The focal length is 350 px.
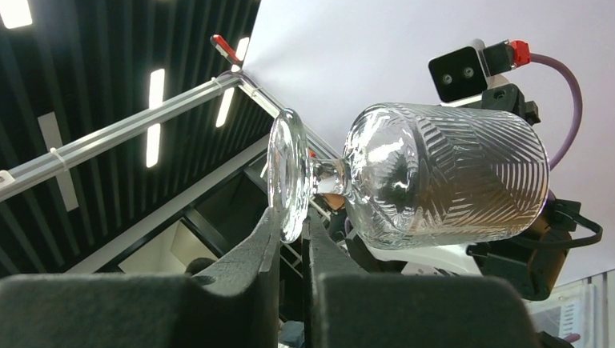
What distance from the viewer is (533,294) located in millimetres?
312

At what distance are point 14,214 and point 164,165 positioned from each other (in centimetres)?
131.5

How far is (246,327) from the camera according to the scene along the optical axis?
0.051m

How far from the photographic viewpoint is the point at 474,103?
27.2cm

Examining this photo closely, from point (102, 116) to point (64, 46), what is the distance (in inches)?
24.40

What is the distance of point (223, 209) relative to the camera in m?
4.491

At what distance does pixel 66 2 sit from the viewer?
1658 millimetres

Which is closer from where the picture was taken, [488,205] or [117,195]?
[488,205]

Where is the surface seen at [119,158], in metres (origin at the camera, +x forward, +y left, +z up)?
(2.917, 1.593, 0.129)

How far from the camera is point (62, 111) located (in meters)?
2.059

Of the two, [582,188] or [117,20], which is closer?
[582,188]

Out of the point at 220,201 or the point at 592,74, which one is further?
the point at 220,201

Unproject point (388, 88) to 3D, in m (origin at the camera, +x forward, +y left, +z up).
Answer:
(0.729, -0.173, 0.182)

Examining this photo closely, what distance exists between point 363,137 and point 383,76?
2.035 feet

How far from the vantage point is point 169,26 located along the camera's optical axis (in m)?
2.232

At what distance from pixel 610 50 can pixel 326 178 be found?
1.942 ft

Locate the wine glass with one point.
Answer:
[446,180]

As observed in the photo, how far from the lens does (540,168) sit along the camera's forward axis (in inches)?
6.04
